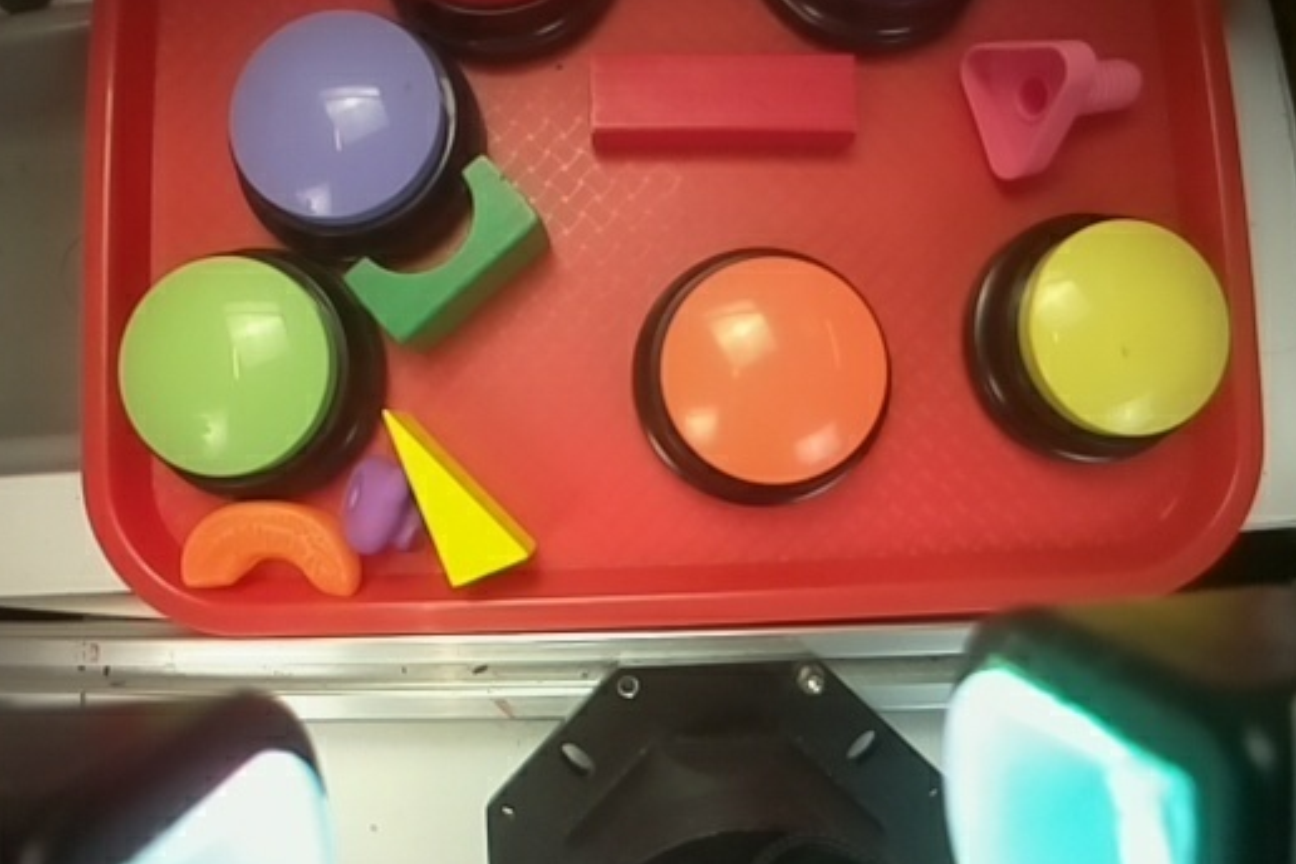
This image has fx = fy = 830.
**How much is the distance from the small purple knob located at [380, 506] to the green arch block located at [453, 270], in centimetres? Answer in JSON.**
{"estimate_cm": 8.0}

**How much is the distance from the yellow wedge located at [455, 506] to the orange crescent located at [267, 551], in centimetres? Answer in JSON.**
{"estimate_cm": 6.5}

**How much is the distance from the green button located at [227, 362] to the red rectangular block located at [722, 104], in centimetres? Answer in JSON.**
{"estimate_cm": 18.0}

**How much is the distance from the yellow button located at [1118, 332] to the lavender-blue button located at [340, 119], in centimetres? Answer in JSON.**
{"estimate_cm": 25.4}

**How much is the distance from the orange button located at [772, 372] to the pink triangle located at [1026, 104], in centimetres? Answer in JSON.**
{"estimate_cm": 13.3}

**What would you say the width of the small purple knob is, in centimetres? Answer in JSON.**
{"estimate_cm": 2.3}

